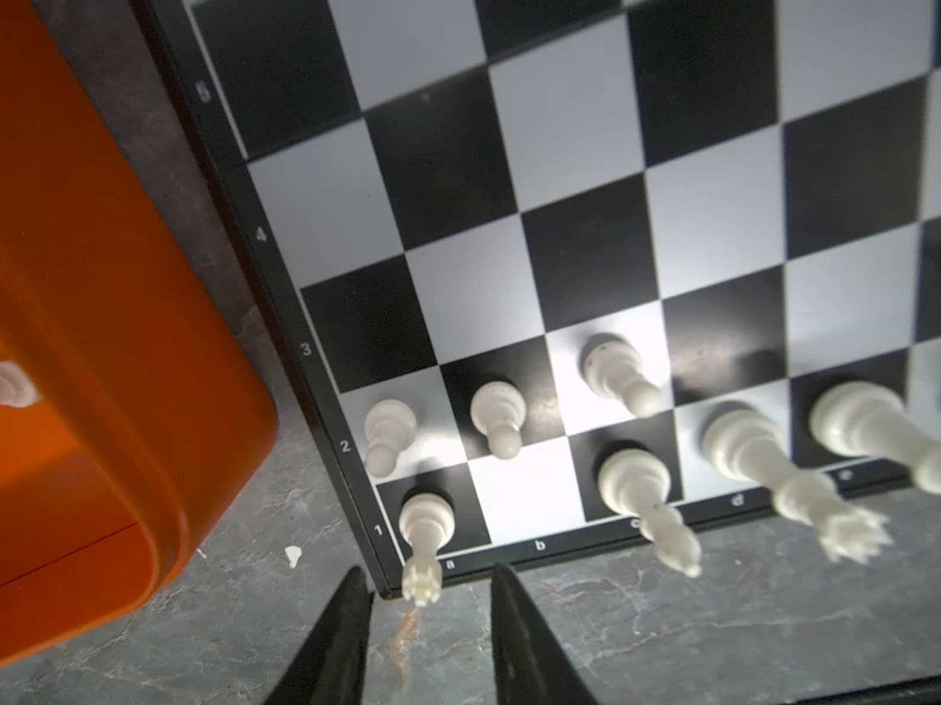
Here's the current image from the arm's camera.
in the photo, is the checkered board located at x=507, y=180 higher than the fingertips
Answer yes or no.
Yes.

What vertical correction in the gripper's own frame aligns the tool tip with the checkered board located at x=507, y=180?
Up: 81 mm.

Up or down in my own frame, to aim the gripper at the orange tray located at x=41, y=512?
Down.

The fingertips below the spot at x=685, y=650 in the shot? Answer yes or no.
No.

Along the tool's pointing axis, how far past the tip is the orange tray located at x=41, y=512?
55 mm.

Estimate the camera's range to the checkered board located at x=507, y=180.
100 mm.

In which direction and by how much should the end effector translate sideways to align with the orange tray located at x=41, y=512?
Left: 154 mm.

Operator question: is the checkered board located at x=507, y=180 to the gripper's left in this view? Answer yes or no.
No.

